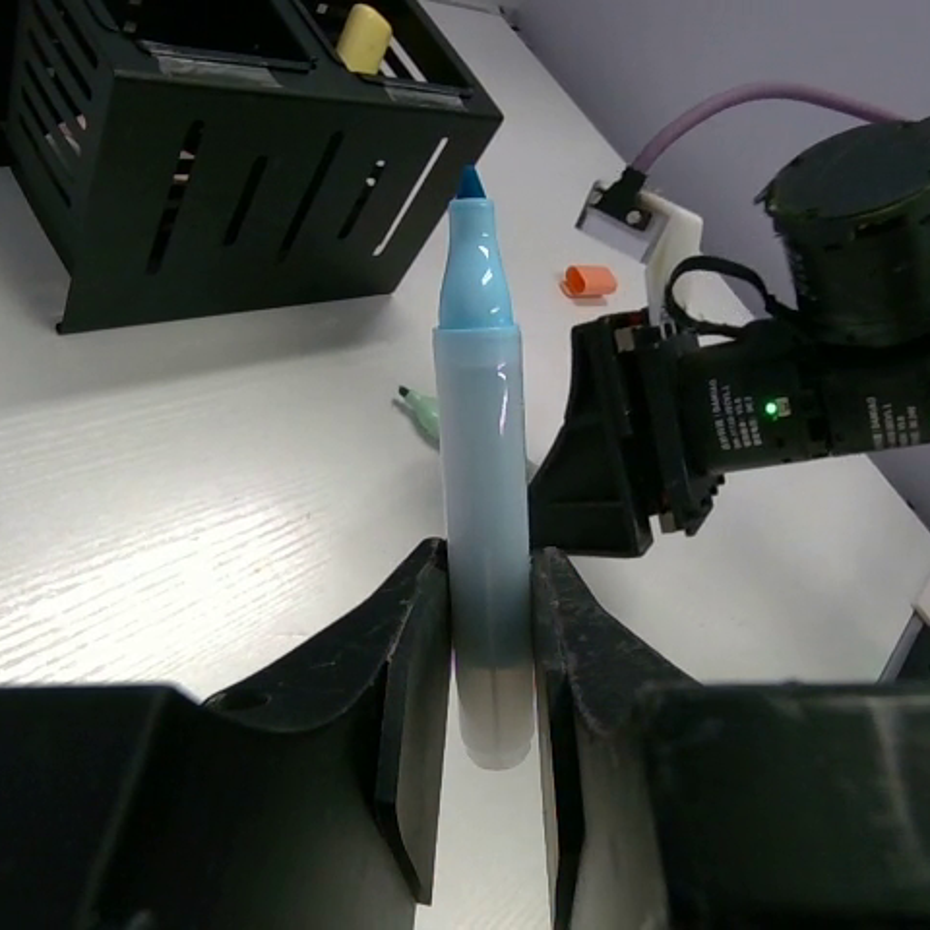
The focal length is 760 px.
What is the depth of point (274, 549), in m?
0.321
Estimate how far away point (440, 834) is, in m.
0.081
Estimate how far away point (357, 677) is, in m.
0.083
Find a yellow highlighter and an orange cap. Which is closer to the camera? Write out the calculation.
Yellow highlighter: at (365, 37), depth ~ 36.9 cm
Orange cap: at (584, 279), depth ~ 55.1 cm
Compare the depths: 36.9 < 55.1
Closer to the camera: yellow highlighter
